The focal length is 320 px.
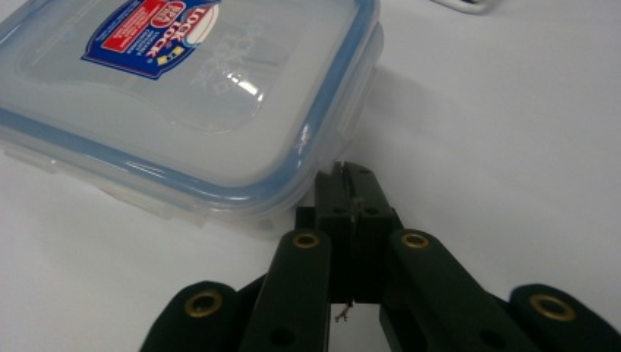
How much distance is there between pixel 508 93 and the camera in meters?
0.138

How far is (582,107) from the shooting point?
131mm

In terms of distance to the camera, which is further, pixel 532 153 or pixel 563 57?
pixel 563 57

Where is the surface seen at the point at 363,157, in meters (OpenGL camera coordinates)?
(0.023, 0.008, -0.131)

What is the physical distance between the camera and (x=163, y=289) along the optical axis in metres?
0.114

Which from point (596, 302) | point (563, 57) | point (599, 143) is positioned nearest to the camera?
point (596, 302)

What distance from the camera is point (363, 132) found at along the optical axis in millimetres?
136

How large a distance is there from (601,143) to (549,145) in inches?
0.74

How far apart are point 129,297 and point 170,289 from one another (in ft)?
0.049

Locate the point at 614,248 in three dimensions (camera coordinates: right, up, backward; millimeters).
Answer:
(101, -24, -105)

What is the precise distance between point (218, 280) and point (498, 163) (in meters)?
0.115

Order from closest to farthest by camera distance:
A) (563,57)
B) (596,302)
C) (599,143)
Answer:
(596,302), (599,143), (563,57)

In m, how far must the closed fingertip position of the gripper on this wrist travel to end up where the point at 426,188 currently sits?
0.038

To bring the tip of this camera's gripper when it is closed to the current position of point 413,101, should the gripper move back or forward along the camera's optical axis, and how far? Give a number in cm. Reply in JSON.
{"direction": "forward", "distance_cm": 2.9}

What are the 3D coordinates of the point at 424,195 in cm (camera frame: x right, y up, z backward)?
(4.4, -0.7, -12.1)

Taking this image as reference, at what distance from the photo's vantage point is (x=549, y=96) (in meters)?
0.135

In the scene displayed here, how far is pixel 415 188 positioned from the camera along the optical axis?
0.402ft

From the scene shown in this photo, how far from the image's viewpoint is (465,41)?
15.5 cm

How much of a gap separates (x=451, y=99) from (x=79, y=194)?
0.552 feet

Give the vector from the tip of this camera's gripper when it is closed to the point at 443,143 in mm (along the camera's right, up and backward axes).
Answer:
(46, 22, -18)

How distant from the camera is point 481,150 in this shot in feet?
0.415

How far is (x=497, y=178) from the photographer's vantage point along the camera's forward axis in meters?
0.120

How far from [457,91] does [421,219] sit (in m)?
0.065

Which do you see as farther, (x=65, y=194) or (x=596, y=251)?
(x=65, y=194)

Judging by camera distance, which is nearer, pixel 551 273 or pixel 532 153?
pixel 551 273

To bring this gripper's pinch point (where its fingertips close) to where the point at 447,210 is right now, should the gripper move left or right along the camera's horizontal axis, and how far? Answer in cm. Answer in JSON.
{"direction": "right", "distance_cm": 4.2}
